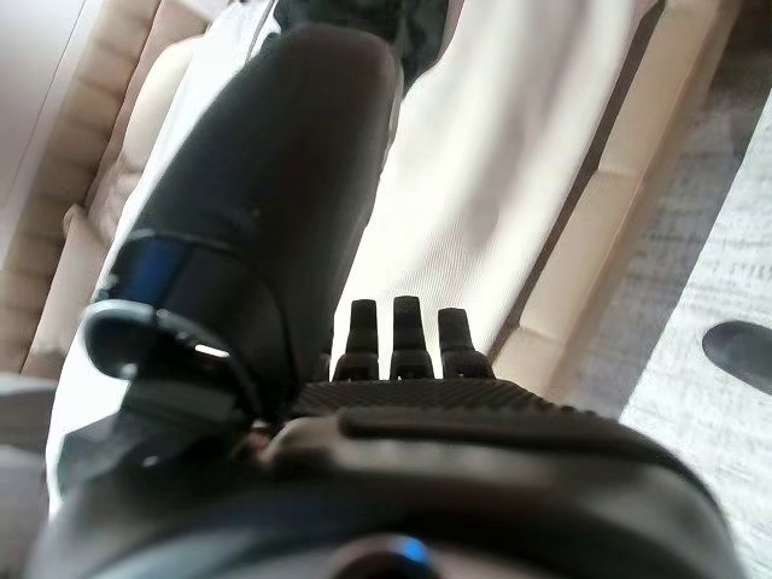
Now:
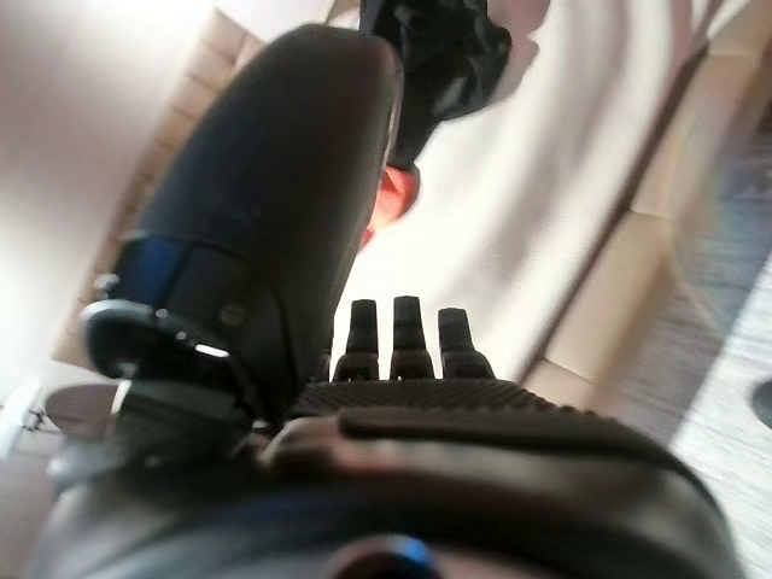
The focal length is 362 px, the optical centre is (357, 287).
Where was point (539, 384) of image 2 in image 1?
[511, 353]
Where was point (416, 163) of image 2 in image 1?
hidden
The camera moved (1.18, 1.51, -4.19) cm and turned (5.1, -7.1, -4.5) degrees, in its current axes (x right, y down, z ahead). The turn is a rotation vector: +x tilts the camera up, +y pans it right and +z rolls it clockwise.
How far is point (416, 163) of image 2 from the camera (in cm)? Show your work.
Same point in image 1: hidden, so can't triangulate
Depth by eye ≈ 48.8 cm
